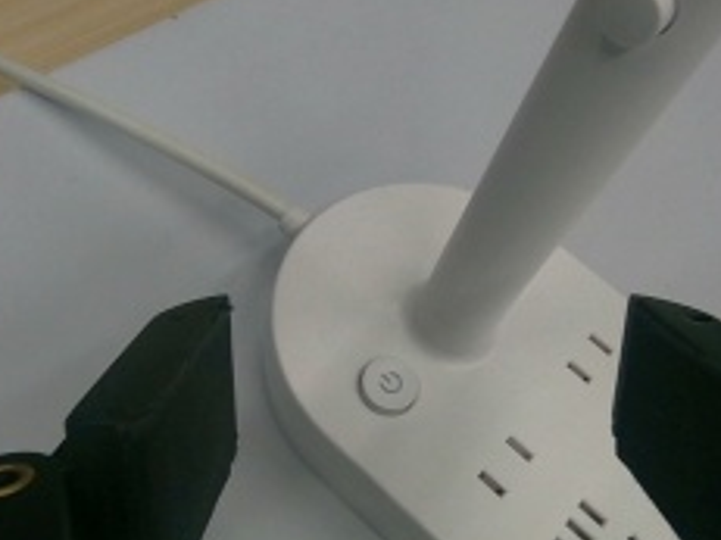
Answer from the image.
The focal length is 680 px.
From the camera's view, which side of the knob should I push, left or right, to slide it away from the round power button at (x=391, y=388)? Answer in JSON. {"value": "left"}
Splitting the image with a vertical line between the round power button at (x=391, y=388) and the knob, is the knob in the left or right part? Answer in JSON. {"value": "right"}
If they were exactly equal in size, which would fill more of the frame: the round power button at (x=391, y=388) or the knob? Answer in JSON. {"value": "the knob"}
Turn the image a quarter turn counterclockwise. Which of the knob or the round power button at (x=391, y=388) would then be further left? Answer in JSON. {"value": "the knob"}
